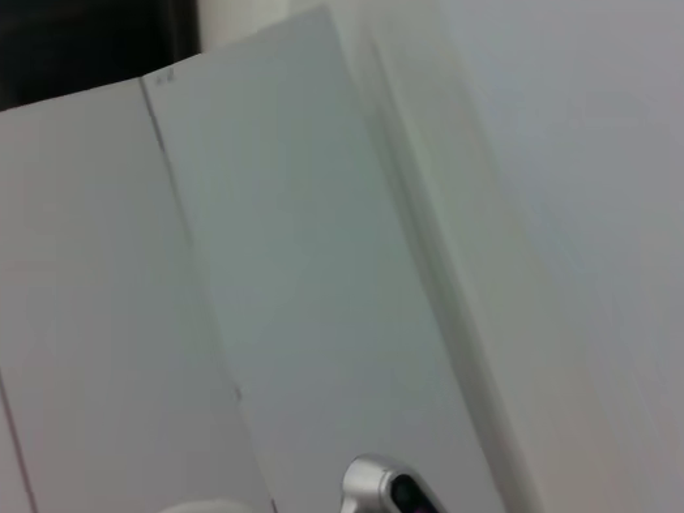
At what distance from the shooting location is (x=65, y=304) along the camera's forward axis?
4.628 feet

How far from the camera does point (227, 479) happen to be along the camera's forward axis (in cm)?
135.1

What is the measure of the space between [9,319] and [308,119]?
0.633 metres

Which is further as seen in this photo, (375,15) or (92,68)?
(92,68)

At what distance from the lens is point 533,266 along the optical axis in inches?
37.54

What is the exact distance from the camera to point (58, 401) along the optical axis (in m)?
1.383

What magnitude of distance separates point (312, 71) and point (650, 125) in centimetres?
82.9

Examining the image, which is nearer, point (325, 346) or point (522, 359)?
point (522, 359)

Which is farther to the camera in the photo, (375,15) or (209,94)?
(209,94)

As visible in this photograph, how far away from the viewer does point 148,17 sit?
405.9 cm

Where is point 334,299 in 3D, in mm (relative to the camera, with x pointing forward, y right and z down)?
(1358, -12, 74)

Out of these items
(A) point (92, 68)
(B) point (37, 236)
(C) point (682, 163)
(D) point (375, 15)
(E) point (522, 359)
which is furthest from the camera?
(A) point (92, 68)

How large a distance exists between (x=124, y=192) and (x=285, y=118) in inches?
12.60

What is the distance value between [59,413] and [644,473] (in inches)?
38.26

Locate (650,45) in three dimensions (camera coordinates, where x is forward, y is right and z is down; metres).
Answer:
(0.643, 0.249, -0.171)

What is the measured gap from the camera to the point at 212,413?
4.489 feet

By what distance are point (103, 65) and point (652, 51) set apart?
3.806 meters

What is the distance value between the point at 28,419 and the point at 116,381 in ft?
0.530

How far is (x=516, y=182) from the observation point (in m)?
0.925

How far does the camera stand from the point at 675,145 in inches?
25.55

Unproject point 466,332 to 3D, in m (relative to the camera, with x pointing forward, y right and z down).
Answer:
(1.243, 0.197, 0.120)

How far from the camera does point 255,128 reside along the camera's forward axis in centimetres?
141.6

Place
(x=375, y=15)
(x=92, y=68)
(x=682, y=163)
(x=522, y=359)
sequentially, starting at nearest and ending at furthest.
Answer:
1. (x=682, y=163)
2. (x=522, y=359)
3. (x=375, y=15)
4. (x=92, y=68)
